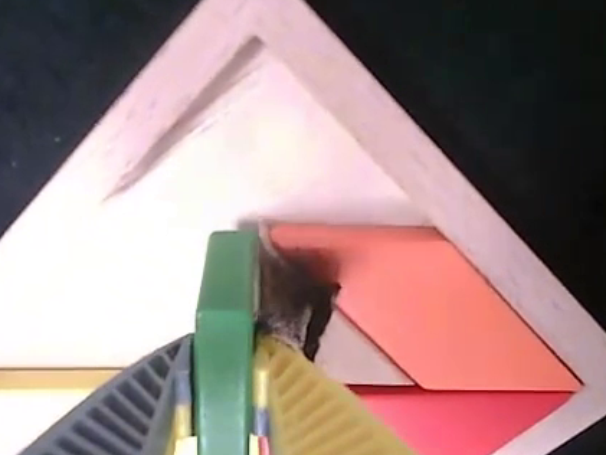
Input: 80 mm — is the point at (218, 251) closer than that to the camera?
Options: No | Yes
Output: No
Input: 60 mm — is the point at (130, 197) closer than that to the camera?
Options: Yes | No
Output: No
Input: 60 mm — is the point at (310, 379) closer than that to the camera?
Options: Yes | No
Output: No
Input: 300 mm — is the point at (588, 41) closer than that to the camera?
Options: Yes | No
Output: Yes
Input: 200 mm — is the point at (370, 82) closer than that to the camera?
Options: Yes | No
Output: Yes
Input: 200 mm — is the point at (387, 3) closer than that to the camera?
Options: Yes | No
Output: Yes
